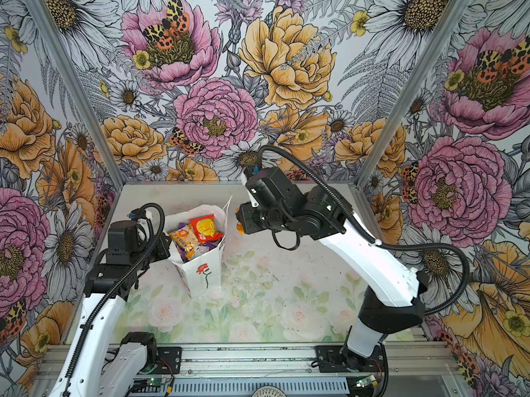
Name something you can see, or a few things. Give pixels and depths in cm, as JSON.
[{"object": "aluminium front rail", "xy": [172, 368], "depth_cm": 73.3}]
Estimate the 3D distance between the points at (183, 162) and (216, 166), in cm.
15.7
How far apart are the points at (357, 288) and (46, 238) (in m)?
1.047
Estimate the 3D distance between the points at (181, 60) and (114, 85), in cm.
26.2
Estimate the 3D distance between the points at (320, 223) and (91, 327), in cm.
42.5
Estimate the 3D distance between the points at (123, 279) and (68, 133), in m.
0.668
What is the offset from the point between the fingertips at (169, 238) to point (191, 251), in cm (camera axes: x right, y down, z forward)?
6.3, 4.1, 1.4
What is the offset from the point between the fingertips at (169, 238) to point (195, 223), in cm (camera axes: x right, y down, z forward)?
7.3, -4.2, 3.5
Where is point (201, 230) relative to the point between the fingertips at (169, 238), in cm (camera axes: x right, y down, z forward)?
9.1, -2.2, 3.3
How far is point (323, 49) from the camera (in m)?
0.832
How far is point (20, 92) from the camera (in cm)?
66.8
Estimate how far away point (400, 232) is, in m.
1.001
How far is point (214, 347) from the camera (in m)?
0.779
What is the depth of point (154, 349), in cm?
67.9
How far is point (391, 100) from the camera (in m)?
0.967
